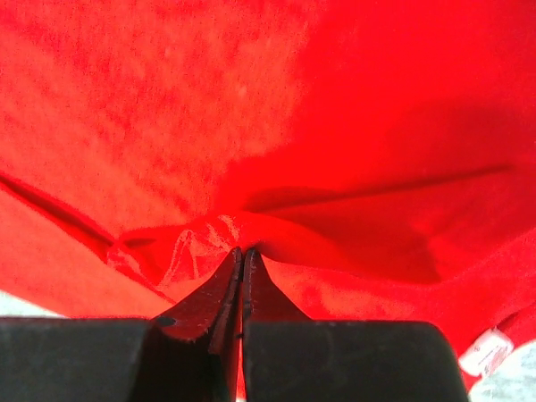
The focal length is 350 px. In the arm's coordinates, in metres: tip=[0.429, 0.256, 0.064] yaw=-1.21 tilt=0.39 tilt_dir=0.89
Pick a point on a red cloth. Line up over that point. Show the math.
Red cloth: pixel (352, 138)
Going straight down, the gripper lands at: (261, 213)
Gap right in the image ≈ 0.040 m
Gap up in the image ≈ 0.040 m
Image right, in the arm's axes = (cos(yaw), sin(yaw)) = (cos(-1.21), sin(-1.21)) = (0.353, -0.936)
Image up, in the arm's axes = (-sin(yaw), cos(yaw)) = (0.936, 0.353)
Move = gap right × image right + gap up × image up = 0.040 × (0.353, -0.936) + 0.040 × (0.936, 0.353) = (0.052, -0.023) m
Goal = tip + move = (0.429, 0.256) + (0.052, -0.023) = (0.481, 0.233) m
Distance to move = √(0.052² + (-0.023)²) = 0.057 m
Lined up before moving (within 0.02 m)? 0.057 ≥ 0.02, so no
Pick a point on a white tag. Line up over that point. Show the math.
White tag: pixel (493, 346)
Going straight down, the gripper lands at: (261, 213)
Gap right in the image ≈ 0.127 m
Gap up in the image ≈ -0.065 m
Image right, in the arm's axes = (cos(yaw), sin(yaw)) = (cos(-1.21), sin(-1.21)) = (0.353, -0.936)
Image up, in the arm's axes = (-sin(yaw), cos(yaw)) = (0.936, 0.353)
Move = gap right × image right + gap up × image up = 0.127 × (0.353, -0.936) + (-0.065) × (0.936, 0.353) = (-0.016, -0.142) m
Goal = tip + move = (0.429, 0.256) + (-0.016, -0.142) = (0.413, 0.114) m
Distance to move = √((-0.016)² + (-0.142)²) = 0.143 m
Lined up before moving (within 0.02 m)? 0.143 ≥ 0.02, so no
